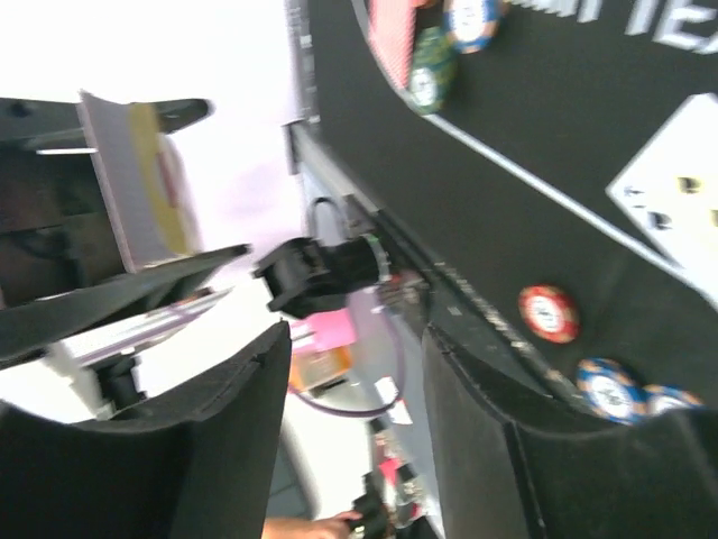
So how far away from us is the point at [208, 67] in this picture? Use cm. A rough figure will do. Answer in a sentence.
It's roughly 61 cm from the lens.

Figure out whether the point at [462, 138] or the point at [203, 19] is nearer the camera. Answer in a sentence.
It looks like the point at [462, 138] is nearer.

Which is more close to camera, the point at [513, 263] or the point at [295, 349]? Tell me briefly.
Looks like the point at [513, 263].

Could you estimate how far the point at [296, 456] is from the camera? Use cm. A rough figure will do. Answer in a sentence.
The point at [296, 456] sits about 228 cm away.

Check whether the distance from the camera to the point at [427, 370] exceeds 30 cm. Return a boolean.
False

Give me the direct distance from the point at [427, 370] to the point at [295, 349]. Use cm. A rough figure will do. Answer in a sentence.
That's roughly 71 cm.

